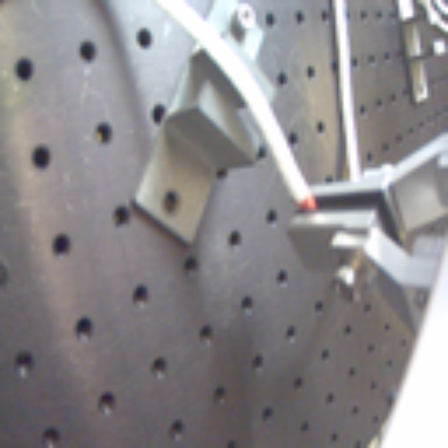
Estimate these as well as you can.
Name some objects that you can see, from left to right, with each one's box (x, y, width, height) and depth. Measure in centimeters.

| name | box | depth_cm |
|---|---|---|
| gray metal bracket | [136, 0, 137, 245] | 13.6 |
| silver metal bolt | [234, 4, 22, 31] | 16.1 |
| white flexible tube | [332, 0, 28, 182] | 21.7 |

